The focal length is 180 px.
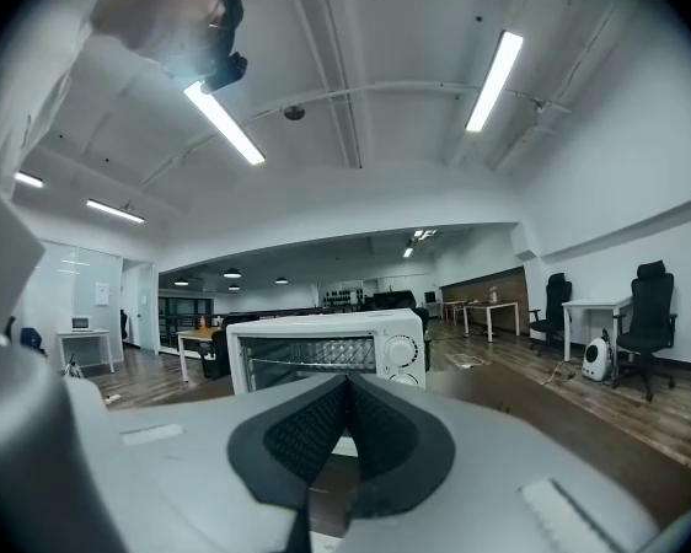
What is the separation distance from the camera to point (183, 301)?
4.522 m

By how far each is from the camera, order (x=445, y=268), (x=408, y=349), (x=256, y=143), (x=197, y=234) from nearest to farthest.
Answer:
(x=408, y=349) < (x=256, y=143) < (x=197, y=234) < (x=445, y=268)

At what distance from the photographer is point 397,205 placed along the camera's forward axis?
2.744 meters

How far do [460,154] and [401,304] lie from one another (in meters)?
2.646

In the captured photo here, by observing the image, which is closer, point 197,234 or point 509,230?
point 509,230

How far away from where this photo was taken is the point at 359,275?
15.250 ft

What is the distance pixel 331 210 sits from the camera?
2.925 m

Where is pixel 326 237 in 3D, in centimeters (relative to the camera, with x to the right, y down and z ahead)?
(-30.1, -61.4, 290.1)

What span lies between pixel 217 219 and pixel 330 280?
115.46 inches

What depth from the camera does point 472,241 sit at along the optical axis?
375.8cm

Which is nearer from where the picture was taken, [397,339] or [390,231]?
[397,339]

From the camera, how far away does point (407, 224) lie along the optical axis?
106.29 inches

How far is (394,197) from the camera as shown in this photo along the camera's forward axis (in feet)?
9.069

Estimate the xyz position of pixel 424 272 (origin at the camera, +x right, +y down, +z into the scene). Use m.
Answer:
(1.990, -0.116, 4.448)

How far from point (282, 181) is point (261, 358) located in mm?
3396

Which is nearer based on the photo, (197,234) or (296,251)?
(197,234)

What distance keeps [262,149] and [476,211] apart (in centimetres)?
341.8

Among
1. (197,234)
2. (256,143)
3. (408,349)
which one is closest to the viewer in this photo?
(408,349)

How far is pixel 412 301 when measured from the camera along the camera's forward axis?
53.00 inches

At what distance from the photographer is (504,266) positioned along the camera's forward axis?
2.871 meters

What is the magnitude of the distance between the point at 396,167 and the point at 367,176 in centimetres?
51.5

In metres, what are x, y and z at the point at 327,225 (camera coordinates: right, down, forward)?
(-0.286, -0.820, 2.923)

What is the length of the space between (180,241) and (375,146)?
4.533 metres
